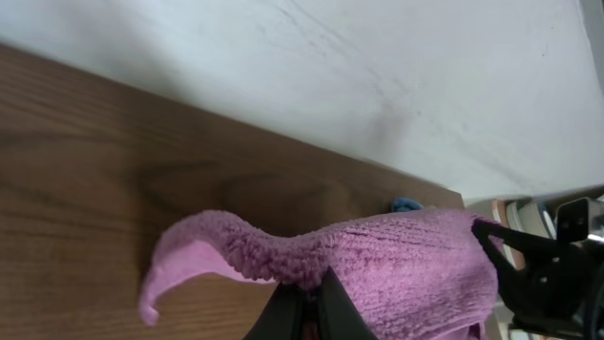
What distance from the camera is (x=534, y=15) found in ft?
1.175

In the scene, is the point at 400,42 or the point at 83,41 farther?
the point at 400,42

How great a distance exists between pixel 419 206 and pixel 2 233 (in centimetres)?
59.6

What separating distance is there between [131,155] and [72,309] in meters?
0.140

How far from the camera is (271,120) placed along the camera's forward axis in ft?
1.507

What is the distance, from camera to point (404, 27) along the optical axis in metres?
0.345

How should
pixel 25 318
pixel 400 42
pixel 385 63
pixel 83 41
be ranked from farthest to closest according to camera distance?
1. pixel 385 63
2. pixel 400 42
3. pixel 83 41
4. pixel 25 318

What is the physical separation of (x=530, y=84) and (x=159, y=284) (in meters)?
0.581

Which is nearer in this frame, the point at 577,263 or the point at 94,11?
the point at 577,263

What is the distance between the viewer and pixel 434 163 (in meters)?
0.715

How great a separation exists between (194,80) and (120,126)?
0.335 ft

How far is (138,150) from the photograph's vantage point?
312mm

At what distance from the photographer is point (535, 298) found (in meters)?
0.238

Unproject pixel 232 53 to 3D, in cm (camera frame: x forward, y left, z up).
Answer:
(34.4, 7.7, 12.9)

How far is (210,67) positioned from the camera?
35.5cm

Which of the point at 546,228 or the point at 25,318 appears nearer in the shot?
the point at 25,318

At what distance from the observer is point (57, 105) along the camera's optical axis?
0.903 ft

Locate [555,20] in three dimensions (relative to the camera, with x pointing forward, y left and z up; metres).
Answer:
(0.370, -0.308, 0.181)

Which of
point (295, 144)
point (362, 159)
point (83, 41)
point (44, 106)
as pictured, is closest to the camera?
point (44, 106)

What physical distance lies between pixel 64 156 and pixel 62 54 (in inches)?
4.26

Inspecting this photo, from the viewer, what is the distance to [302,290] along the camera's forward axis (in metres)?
0.076

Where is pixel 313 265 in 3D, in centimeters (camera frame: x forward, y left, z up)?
(8.3, -0.3, -2.6)

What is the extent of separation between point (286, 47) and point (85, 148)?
225 millimetres
